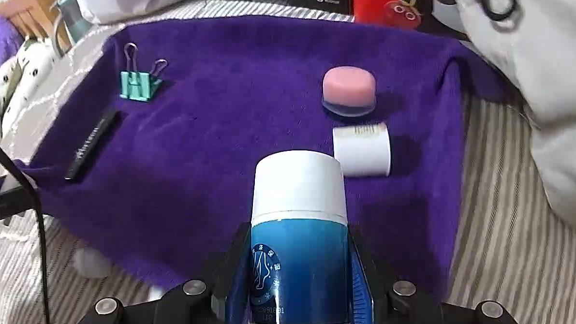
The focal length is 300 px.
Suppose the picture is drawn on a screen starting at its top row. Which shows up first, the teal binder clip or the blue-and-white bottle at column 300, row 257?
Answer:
the teal binder clip
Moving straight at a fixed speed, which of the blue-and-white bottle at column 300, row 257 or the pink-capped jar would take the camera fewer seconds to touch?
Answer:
the blue-and-white bottle
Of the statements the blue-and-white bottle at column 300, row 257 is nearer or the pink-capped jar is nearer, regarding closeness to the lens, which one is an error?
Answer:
the pink-capped jar is nearer
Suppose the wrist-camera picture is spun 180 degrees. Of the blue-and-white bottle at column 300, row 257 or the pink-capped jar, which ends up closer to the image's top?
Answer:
the blue-and-white bottle
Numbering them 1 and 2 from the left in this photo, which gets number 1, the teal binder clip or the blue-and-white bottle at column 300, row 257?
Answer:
the teal binder clip
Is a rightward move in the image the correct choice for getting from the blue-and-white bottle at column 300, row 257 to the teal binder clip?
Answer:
no
